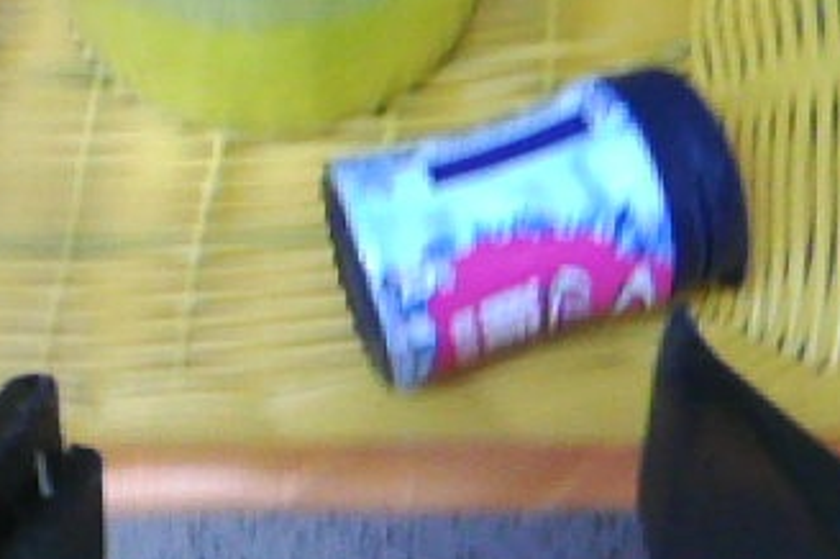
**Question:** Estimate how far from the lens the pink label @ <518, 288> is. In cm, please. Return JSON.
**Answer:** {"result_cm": 24.1}

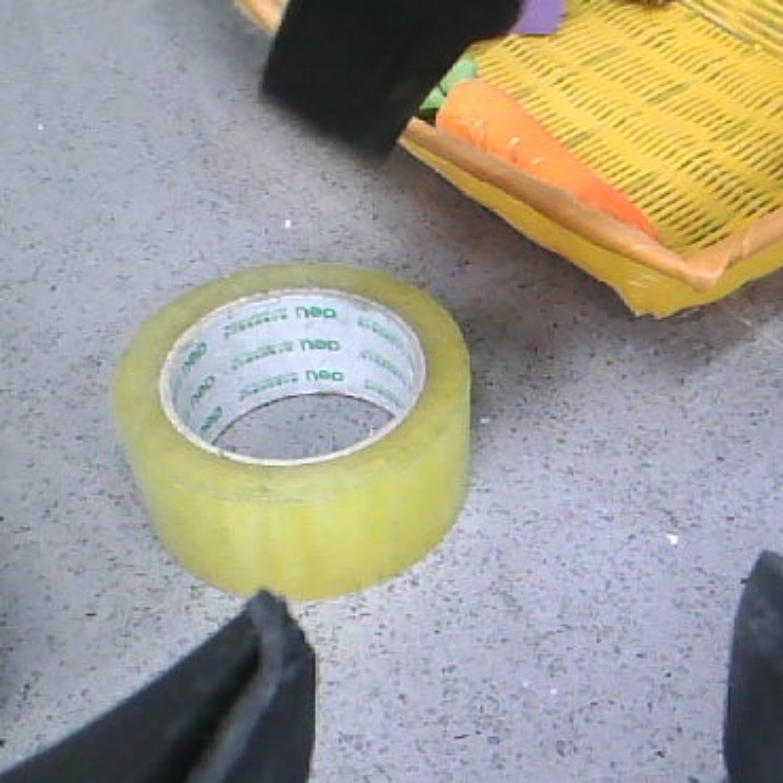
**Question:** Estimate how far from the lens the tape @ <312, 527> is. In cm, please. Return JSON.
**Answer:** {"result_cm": 30.4}

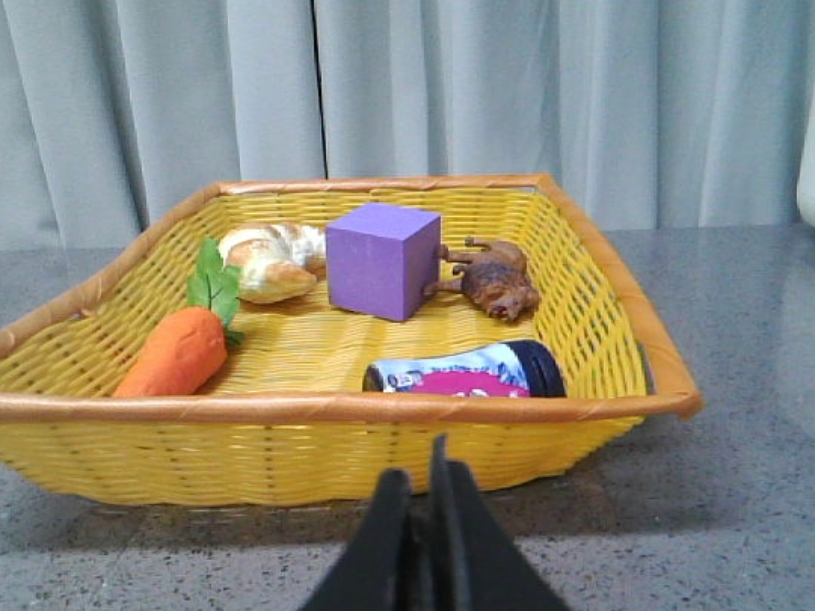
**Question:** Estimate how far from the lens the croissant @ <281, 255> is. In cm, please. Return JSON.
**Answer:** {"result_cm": 51.9}

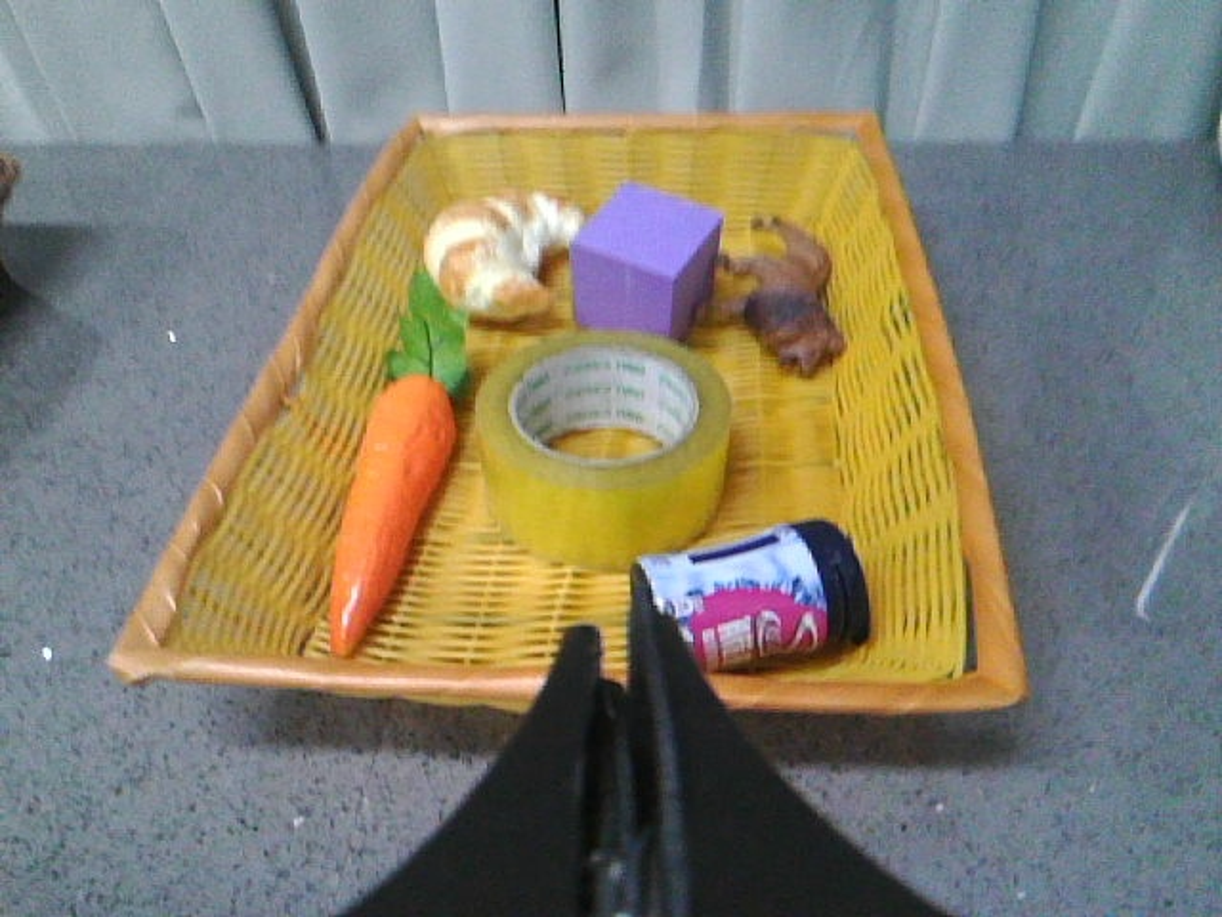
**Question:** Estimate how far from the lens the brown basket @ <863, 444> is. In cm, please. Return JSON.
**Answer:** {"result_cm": 42.1}

